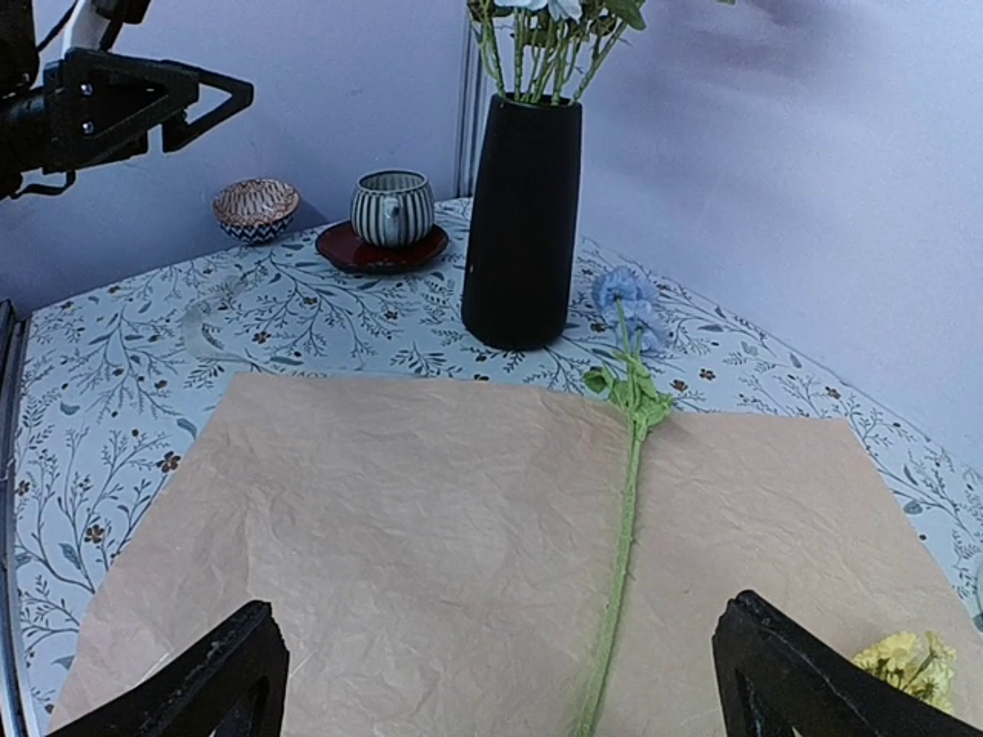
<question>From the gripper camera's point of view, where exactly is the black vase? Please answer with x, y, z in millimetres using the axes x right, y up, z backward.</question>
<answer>[26, 134, -379]</answer>
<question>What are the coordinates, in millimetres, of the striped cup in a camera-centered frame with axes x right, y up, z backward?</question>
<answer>[-109, 180, -546]</answer>
